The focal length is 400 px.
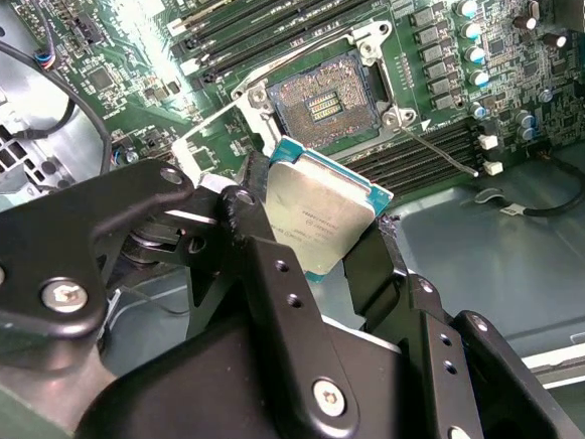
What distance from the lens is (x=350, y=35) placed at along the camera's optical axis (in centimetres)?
23.0

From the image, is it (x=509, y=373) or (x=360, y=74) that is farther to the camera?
(x=360, y=74)

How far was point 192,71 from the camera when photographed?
244 millimetres

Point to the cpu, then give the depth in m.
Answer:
(318, 212), 0.144 m

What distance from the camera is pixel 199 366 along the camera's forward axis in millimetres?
64

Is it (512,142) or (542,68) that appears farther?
(512,142)

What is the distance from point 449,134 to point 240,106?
0.450ft

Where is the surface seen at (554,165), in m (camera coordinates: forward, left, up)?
(0.260, -0.170, 0.035)

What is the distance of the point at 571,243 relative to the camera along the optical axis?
0.213 meters

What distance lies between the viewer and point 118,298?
0.320 metres

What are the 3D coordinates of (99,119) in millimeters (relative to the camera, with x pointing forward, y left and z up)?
(254, 124, 64)

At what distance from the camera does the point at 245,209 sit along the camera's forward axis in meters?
0.109

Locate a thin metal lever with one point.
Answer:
[443, 156]

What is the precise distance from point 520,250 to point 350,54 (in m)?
0.149

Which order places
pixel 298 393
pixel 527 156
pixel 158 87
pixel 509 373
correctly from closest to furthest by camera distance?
1. pixel 298 393
2. pixel 509 373
3. pixel 158 87
4. pixel 527 156

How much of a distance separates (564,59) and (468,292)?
15.2cm

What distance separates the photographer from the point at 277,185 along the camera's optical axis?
5.53 inches

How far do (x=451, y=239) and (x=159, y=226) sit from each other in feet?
0.664

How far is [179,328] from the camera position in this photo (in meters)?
0.289
